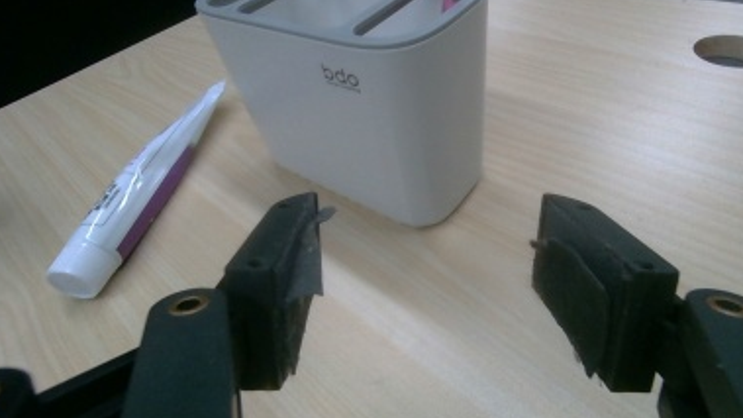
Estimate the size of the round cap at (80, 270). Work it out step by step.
Real size ≈ 2.8 cm
Edge pixels: (65, 292), (98, 248)
Apparent size = √((98 − 65)² + (292 − 248)²) = 55 px
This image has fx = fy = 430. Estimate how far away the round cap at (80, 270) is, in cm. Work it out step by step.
Distance = focal length × real size / apparent size = 430 × 2.8 / 55 = 21.9 cm
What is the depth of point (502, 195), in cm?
25.0
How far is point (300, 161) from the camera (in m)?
0.268
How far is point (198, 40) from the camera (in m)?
0.482
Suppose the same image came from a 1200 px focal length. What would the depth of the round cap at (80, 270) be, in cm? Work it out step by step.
Distance = focal length × real size / apparent size = 1200 × 2.8 / 55 = 61.1 cm
